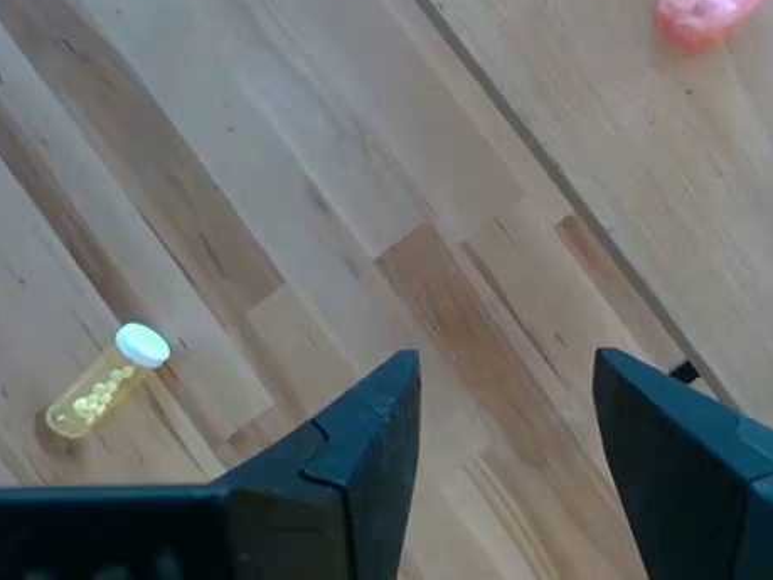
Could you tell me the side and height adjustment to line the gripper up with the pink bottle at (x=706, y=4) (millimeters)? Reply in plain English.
It needs 55 mm right and 74 mm up.
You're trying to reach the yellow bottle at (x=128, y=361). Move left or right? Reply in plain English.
Confirmed: left.
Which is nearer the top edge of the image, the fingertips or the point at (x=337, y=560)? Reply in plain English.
The fingertips are nearer the top of the image than the point at (x=337, y=560).
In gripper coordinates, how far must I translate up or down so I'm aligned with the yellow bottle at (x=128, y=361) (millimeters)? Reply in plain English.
Shift 88 mm down.
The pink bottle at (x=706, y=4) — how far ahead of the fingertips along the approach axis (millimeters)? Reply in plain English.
Close to 68 mm.
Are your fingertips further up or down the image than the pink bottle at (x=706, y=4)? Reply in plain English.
The fingertips are further down in the image.
